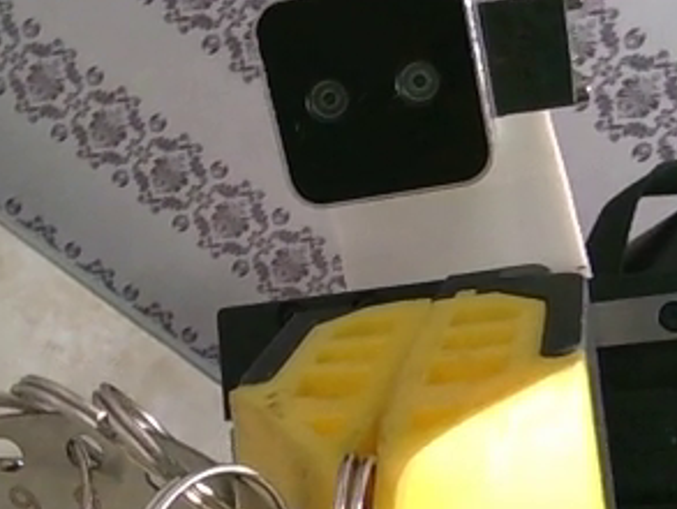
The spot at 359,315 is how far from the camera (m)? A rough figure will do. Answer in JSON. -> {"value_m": 0.15}
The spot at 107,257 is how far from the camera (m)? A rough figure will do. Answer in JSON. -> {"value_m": 0.75}
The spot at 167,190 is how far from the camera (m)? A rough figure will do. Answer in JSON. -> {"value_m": 0.73}
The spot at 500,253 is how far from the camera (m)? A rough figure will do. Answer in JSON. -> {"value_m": 0.19}
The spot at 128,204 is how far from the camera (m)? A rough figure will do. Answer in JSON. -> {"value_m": 0.74}
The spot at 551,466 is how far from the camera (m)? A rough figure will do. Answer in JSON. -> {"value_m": 0.11}
